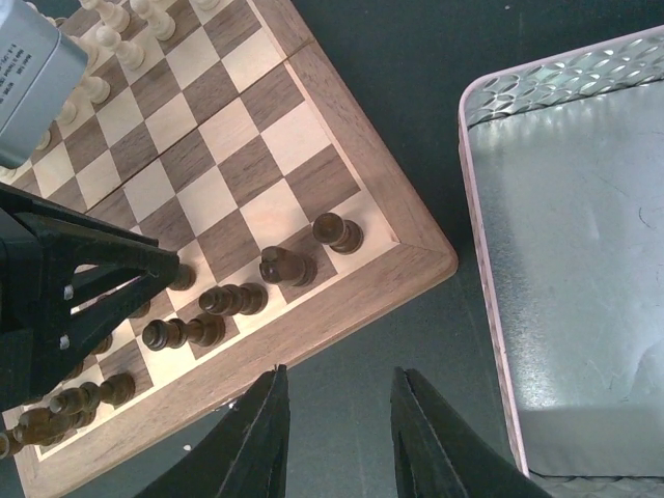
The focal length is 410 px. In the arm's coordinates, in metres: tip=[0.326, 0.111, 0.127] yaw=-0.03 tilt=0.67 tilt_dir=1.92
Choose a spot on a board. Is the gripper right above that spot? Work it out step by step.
Board: pixel (218, 147)
Spot straight below the gripper: (404, 351)
Error right in the image ≈ -0.097 m
Error up in the image ≈ 0.112 m
Image right, in the arm's axes = (cos(yaw), sin(yaw)) = (cos(-0.03), sin(-0.03)) = (1.000, -0.030)
Image up, in the arm's axes = (-sin(yaw), cos(yaw)) = (0.030, 1.000)
Move = error right × image right + error up × image up = -0.097 × (1.000, -0.030) + 0.112 × (0.030, 1.000) = (-0.094, 0.115) m
New position = tip + move = (0.326, 0.111) + (-0.094, 0.115) = (0.232, 0.226) m
Length of the move = √((-0.094)² + 0.115²) = 0.149 m
Lined up (within 0.02 m)? 0.149 ≥ 0.02, so no
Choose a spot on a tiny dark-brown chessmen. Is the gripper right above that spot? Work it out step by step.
Tiny dark-brown chessmen: pixel (229, 300)
Spot straight below the gripper: (404, 351)
Error right in the image ≈ -0.069 m
Error up in the image ≈ 0.025 m
Image right, in the arm's axes = (cos(yaw), sin(yaw)) = (cos(-0.03), sin(-0.03)) = (1.000, -0.030)
Image up, in the arm's axes = (-sin(yaw), cos(yaw)) = (0.030, 1.000)
Move = error right × image right + error up × image up = -0.069 × (1.000, -0.030) + 0.025 × (0.030, 1.000) = (-0.068, 0.027) m
New position = tip + move = (0.326, 0.111) + (-0.068, 0.027) = (0.258, 0.138) m
Length of the move = √((-0.068)² + 0.027²) = 0.073 m
Lined up (within 0.02 m)? 0.073 ≥ 0.02, so no
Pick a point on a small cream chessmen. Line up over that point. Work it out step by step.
Small cream chessmen: pixel (130, 54)
Spot straight below the gripper: (404, 351)
Error right in the image ≈ -0.157 m
Error up in the image ≈ 0.178 m
Image right, in the arm's axes = (cos(yaw), sin(yaw)) = (cos(-0.03), sin(-0.03)) = (1.000, -0.030)
Image up, in the arm's axes = (-sin(yaw), cos(yaw)) = (0.030, 1.000)
Move = error right × image right + error up × image up = -0.157 × (1.000, -0.030) + 0.178 × (0.030, 1.000) = (-0.152, 0.183) m
New position = tip + move = (0.326, 0.111) + (-0.152, 0.183) = (0.174, 0.294) m
Length of the move = √((-0.152)² + 0.183²) = 0.238 m
Lined up before moving (within 0.02 m)? 0.238 ≥ 0.02, so no
